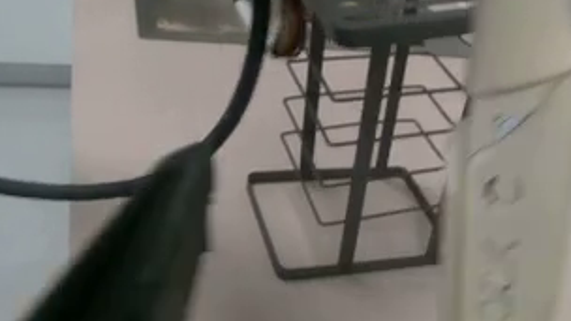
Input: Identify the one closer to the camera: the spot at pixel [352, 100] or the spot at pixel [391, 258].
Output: The spot at pixel [391, 258].
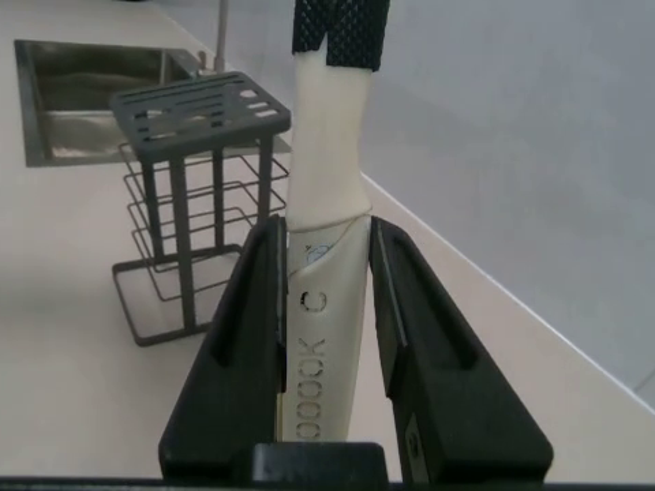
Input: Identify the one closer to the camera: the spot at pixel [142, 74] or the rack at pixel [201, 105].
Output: The rack at pixel [201, 105].
